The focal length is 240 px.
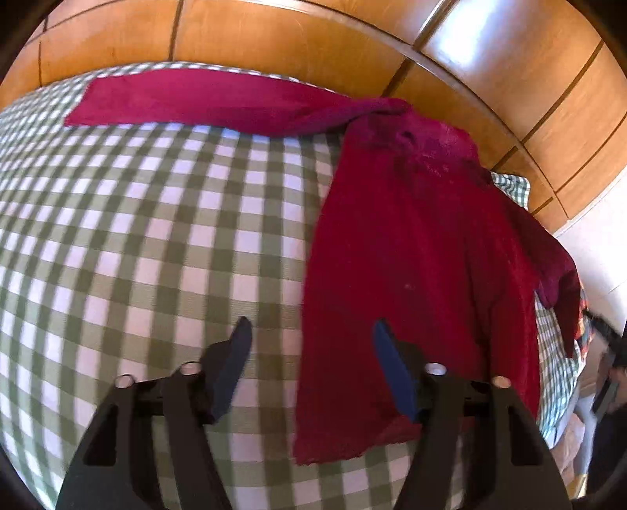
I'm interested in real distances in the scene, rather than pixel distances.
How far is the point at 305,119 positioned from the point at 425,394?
0.731 feet

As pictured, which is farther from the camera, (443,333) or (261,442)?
(443,333)

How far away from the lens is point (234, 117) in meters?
0.18

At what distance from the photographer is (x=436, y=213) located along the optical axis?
0.20 metres

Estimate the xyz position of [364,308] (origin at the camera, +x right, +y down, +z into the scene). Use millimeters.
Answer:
(31, 28, 140)

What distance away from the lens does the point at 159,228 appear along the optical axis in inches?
4.93

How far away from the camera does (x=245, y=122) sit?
189 mm

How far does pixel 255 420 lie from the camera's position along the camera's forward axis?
9.6cm

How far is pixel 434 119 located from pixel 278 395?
520 mm

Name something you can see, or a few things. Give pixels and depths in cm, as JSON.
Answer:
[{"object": "green-and-white checked bed cover", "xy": [156, 235], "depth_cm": 12.3}]

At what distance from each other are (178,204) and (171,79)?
0.21 metres

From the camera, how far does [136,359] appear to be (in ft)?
0.29

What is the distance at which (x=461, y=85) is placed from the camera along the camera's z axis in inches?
11.90

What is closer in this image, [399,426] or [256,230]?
[399,426]

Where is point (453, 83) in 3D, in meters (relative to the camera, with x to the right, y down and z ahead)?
(0.267, -0.334, 0.303)

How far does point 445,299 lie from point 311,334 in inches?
4.15

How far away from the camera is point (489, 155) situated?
443 millimetres

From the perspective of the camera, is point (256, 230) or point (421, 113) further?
point (421, 113)
